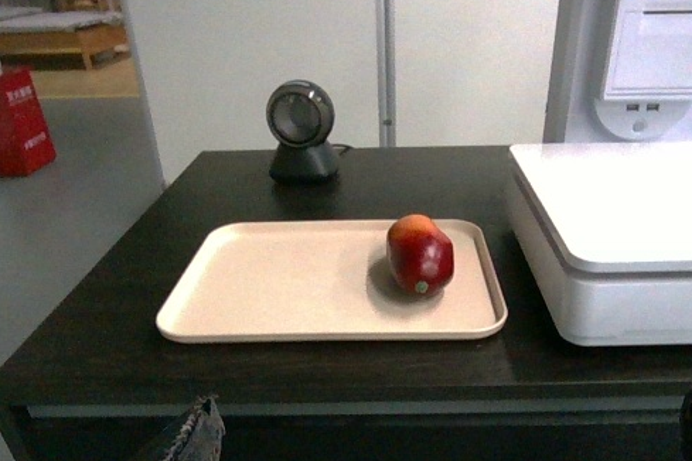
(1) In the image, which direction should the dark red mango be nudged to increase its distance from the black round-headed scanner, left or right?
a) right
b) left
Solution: a
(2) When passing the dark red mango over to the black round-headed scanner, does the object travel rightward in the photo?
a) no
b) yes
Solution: a
